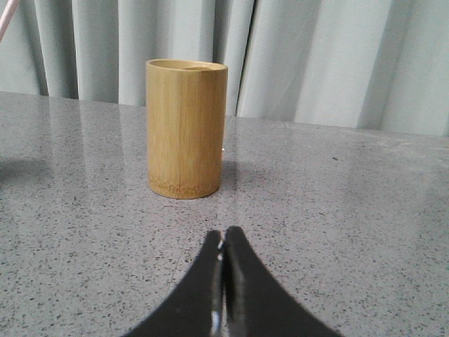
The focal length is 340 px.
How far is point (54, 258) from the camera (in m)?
0.255
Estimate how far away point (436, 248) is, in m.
0.304
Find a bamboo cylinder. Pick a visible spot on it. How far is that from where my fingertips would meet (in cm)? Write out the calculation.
Where the fingertips would meet: pixel (231, 255), depth ≈ 11.7 cm
Bamboo cylinder: pixel (186, 90), depth ≈ 30.8 cm
Forward = object depth − fingertip depth = 30.8 − 11.7 = 19.1 cm
Right of the fingertips ≈ -3.5 cm
Down from the fingertips ≈ -9.4 cm
Distance = √(forward² + right² + down²) = √(19.1² + (-3.5)² + (-9.4)²) = 21.6 cm
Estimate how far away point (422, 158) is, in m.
0.532
